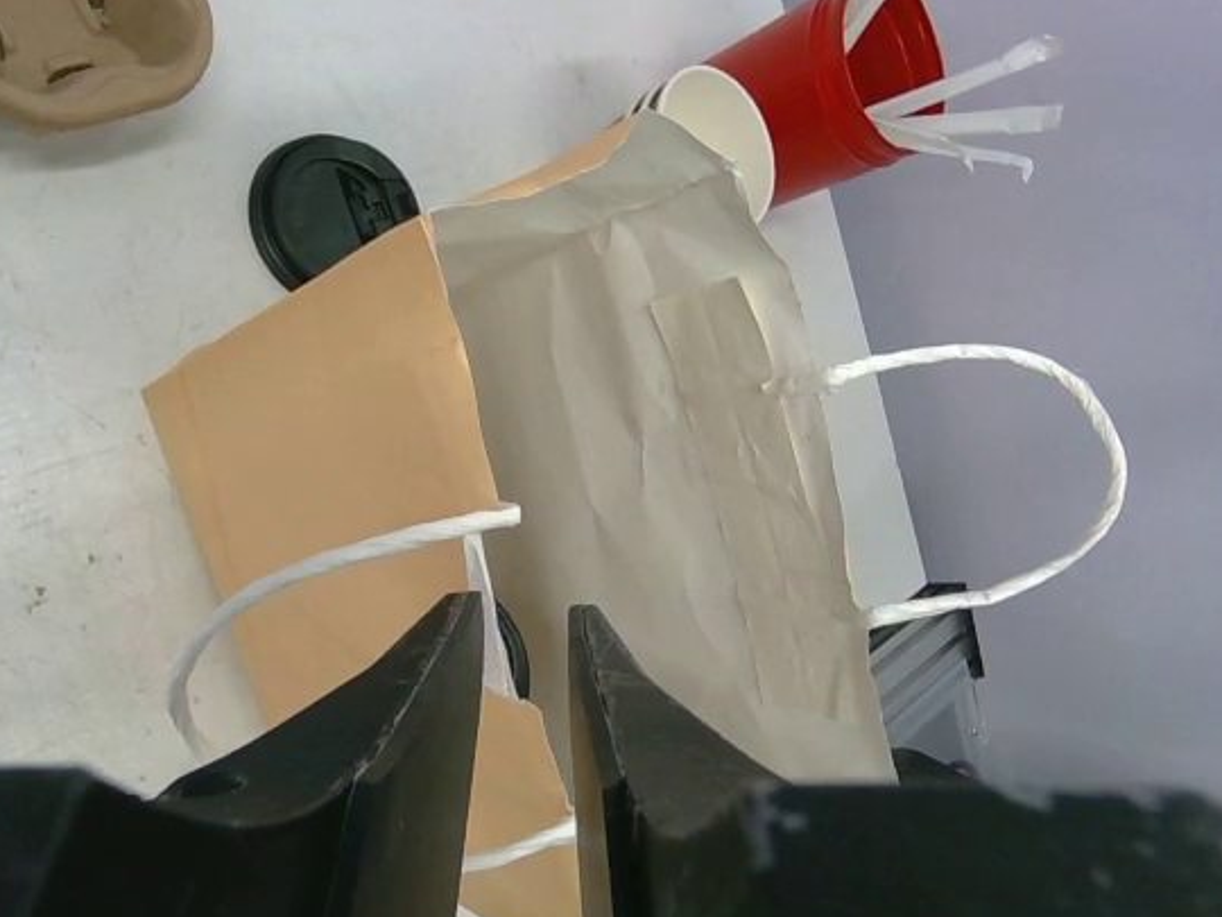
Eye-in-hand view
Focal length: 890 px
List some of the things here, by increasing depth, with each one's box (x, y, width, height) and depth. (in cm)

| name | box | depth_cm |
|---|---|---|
| black cup lid | [249, 136, 170, 154] | 43.7 |
| white paper cup | [629, 66, 147, 154] | 46.6 |
| white wrapped straw | [885, 104, 179, 34] | 49.8 |
| white wrapped straw | [869, 36, 192, 84] | 50.1 |
| white wrapped straw | [874, 118, 160, 65] | 50.2 |

